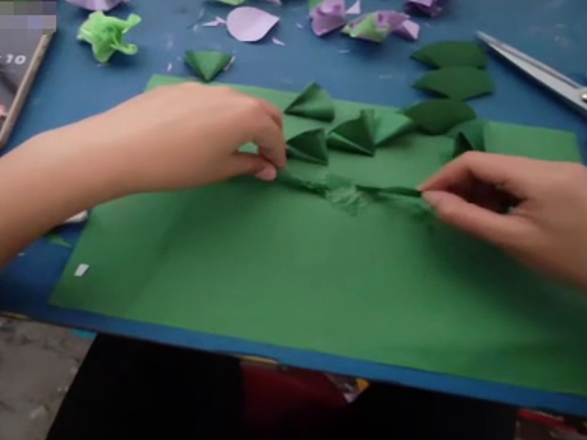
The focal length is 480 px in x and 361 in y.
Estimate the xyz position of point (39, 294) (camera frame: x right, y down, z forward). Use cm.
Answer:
(-13.6, 5.2, 25.2)

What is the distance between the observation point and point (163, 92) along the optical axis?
221 millimetres

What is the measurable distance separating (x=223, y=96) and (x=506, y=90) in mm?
233

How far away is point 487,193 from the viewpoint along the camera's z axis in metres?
0.285

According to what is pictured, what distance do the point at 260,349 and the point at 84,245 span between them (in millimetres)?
119

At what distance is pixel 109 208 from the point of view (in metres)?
0.276

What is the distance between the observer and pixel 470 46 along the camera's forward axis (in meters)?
0.362

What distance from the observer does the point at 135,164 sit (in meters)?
0.198

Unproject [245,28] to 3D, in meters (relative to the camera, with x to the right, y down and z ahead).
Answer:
(-0.035, -0.193, 0.338)

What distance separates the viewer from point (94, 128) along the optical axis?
0.197 metres

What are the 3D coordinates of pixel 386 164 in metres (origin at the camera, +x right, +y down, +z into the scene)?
(0.058, -0.048, 0.317)

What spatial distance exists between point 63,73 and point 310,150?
19.0 cm

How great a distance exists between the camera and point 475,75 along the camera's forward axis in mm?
350

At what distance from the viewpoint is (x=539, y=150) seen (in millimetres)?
343

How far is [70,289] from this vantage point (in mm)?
255
